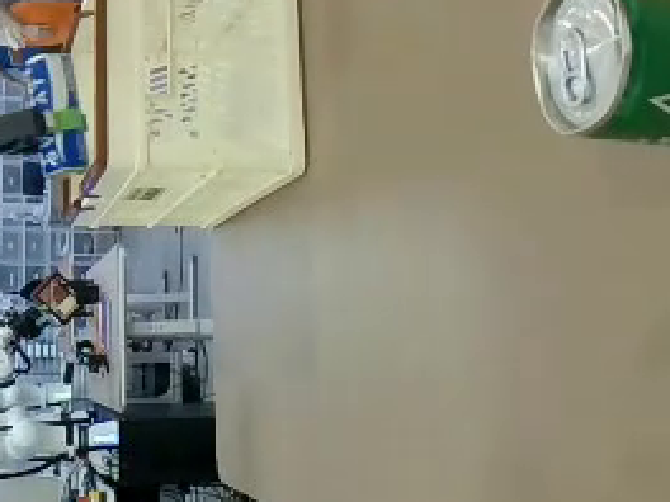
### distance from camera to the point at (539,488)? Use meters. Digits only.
0.585

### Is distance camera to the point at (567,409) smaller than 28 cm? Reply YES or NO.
NO

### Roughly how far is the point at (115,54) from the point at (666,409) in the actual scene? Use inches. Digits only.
21.9

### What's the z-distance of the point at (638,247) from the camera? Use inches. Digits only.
19.4

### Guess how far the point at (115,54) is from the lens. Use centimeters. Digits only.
79.4

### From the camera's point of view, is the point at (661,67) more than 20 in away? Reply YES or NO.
NO

